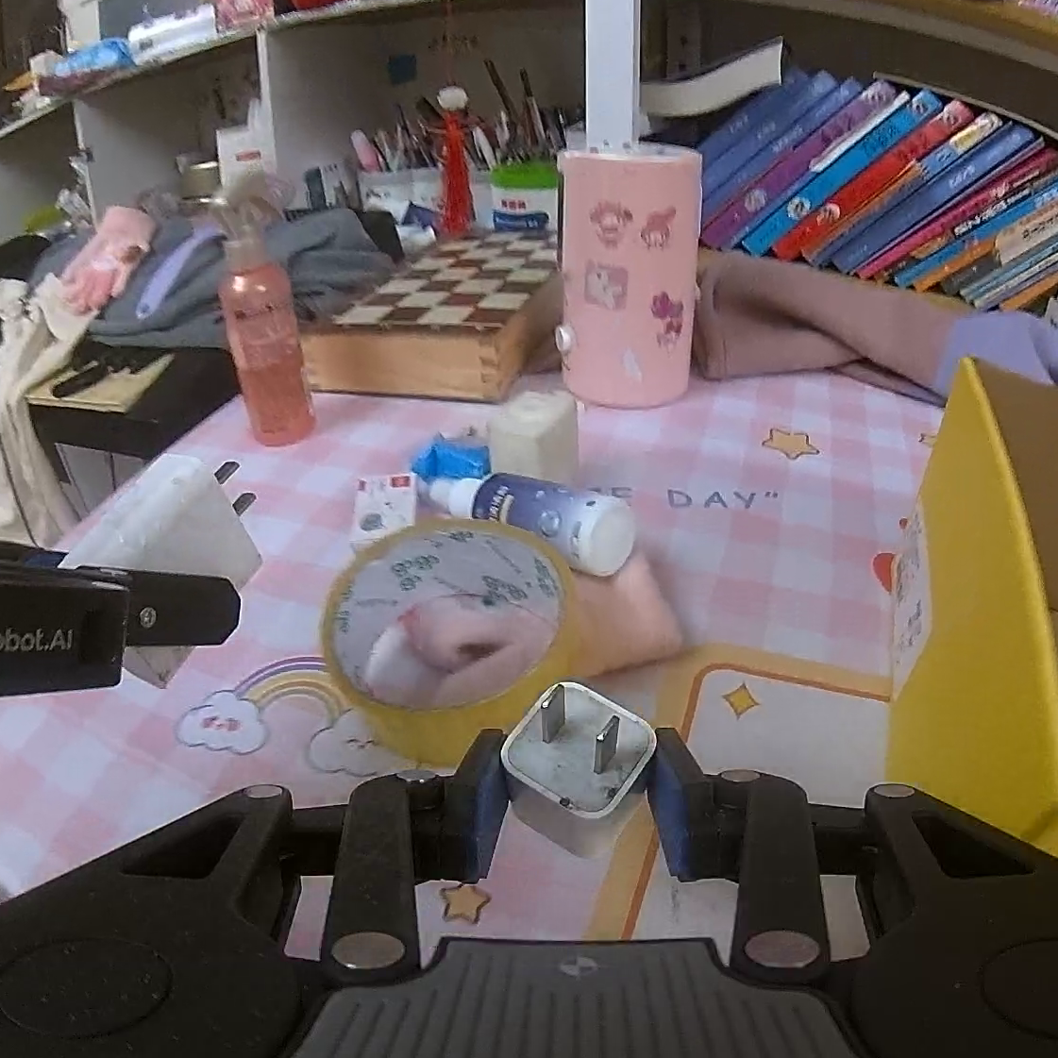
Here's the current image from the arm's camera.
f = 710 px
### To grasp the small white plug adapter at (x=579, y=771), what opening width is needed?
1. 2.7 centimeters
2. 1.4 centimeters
1

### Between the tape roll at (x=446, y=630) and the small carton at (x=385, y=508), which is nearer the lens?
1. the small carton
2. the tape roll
2

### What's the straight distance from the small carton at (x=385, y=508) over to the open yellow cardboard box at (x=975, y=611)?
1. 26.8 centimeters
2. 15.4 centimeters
1

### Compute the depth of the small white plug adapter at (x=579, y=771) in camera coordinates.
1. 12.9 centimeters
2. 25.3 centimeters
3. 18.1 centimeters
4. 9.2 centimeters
1

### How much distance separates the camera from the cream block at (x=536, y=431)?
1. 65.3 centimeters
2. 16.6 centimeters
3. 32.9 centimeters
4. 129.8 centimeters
3

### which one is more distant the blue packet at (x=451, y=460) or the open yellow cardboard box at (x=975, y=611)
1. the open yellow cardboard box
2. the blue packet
2

